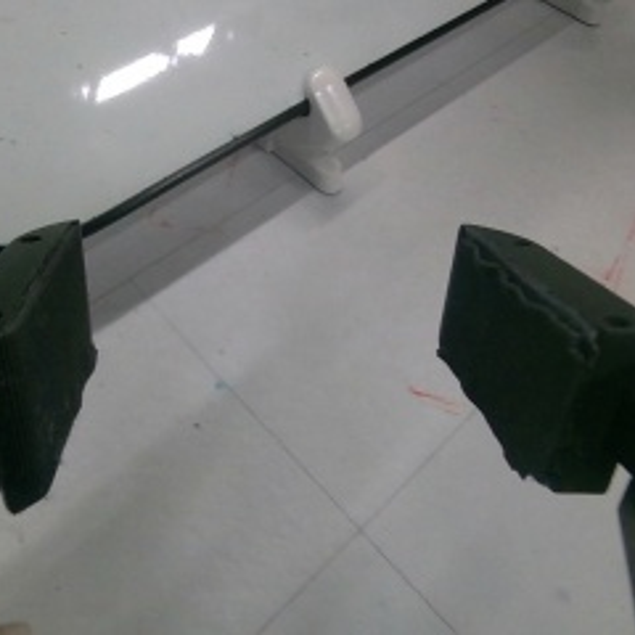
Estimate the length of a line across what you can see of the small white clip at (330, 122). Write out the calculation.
True size ≈ 3.1 cm
Endpoints: (299, 173), (349, 92)
Apparent size = √((349 - 299)² + (173 - 92)²) = 95 px
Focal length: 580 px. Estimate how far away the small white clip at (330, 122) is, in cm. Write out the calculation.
Distance = focal length × true size / apparent size = 580 × 3.1 / 95 = 18.9 cm
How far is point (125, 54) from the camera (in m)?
0.14
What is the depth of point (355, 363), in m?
0.16
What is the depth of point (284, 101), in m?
0.17
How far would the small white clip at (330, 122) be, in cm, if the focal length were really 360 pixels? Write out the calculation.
Distance = focal length × true size / apparent size = 360 × 3.1 / 95 = 11.7 cm
